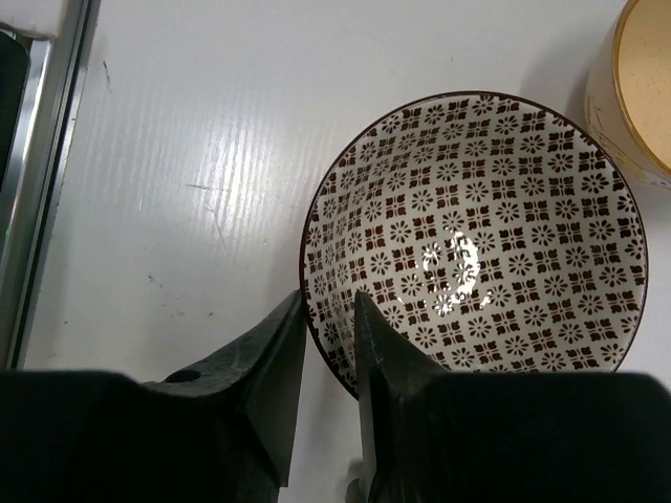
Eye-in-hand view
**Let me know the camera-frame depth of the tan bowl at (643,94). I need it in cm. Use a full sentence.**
The distance between the camera and the tan bowl at (643,94) comes out to 22.2 centimetres.

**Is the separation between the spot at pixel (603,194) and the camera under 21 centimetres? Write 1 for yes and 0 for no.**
1

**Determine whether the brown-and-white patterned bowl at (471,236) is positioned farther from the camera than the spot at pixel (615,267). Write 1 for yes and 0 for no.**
1

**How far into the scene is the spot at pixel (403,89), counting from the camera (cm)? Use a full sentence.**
The camera depth at the spot at pixel (403,89) is 22.4 centimetres.

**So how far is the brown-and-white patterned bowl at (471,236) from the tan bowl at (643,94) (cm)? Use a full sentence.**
The brown-and-white patterned bowl at (471,236) and the tan bowl at (643,94) are 13.6 centimetres apart.

